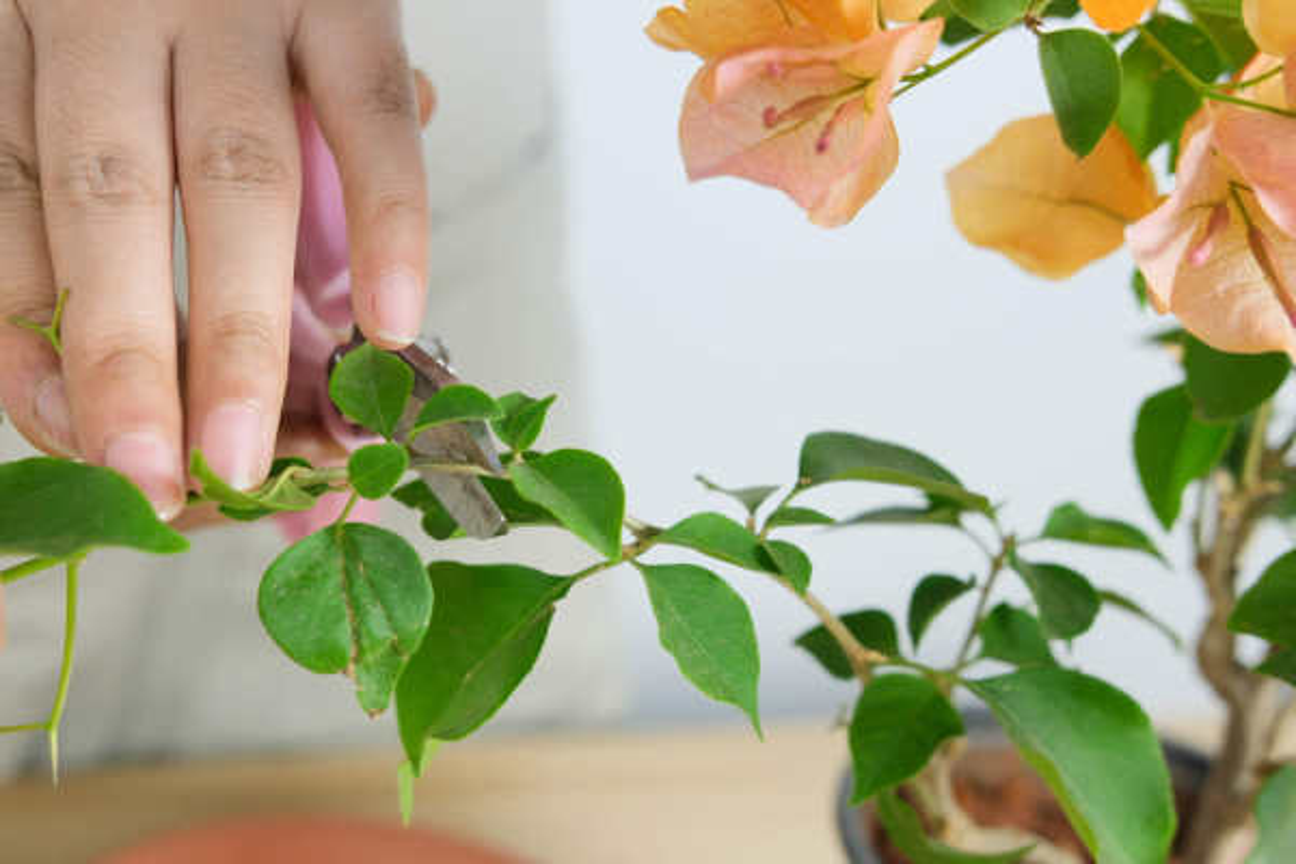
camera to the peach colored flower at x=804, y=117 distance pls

29.5 cm.

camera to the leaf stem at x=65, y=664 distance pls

30.1 cm.

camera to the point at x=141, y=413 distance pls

34.0 cm.

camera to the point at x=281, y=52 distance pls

41.7 cm.

